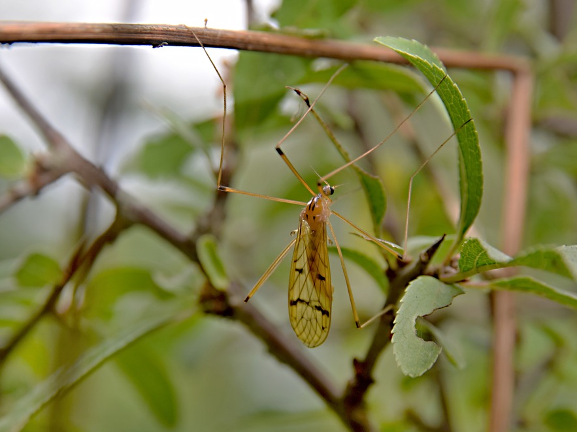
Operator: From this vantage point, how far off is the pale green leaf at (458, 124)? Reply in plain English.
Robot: Maybe 137 millimetres.
